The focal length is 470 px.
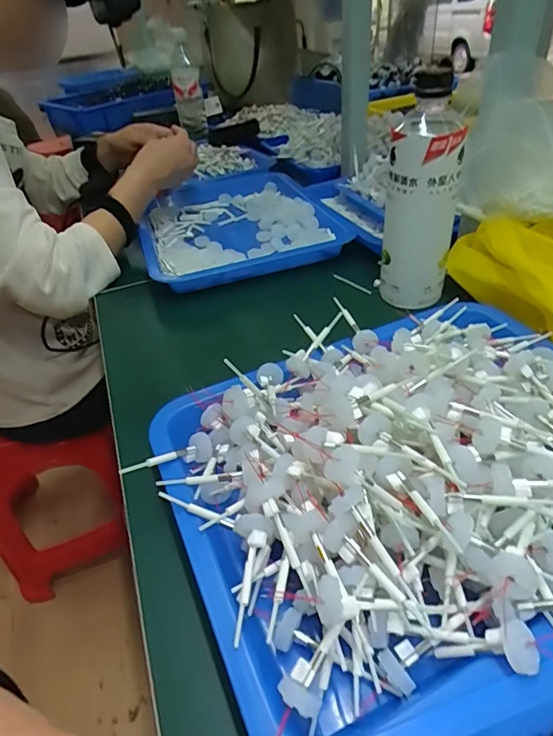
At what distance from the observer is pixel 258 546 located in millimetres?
266

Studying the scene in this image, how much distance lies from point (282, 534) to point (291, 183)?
677 mm

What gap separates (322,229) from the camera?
0.652 m

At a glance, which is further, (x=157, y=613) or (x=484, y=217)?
(x=484, y=217)

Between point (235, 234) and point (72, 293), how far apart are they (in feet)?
0.831

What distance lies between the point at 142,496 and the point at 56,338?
21.69 inches

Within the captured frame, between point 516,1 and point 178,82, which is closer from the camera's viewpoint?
point 516,1

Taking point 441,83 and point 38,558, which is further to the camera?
point 38,558

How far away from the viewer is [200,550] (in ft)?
0.903

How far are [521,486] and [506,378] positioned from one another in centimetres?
10.5

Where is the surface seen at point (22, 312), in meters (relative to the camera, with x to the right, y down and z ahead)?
(-0.388, -0.085, 0.722)

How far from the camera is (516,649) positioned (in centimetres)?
21.0

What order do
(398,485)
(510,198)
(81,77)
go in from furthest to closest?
(81,77)
(510,198)
(398,485)

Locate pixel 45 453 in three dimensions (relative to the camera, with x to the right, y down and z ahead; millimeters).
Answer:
(-428, 158, 873)

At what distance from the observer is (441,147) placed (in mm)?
402

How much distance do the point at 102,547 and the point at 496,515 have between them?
94.2 centimetres

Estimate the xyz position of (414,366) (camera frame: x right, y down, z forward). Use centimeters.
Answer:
(9.2, -0.1, 31.4)

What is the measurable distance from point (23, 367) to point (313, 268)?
461 millimetres

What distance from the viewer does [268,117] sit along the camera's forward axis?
1060 mm

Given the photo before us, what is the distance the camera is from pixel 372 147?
2.622 feet

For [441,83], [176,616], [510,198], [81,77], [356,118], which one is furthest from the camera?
[81,77]

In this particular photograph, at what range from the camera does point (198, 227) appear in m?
0.723

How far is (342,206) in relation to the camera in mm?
722
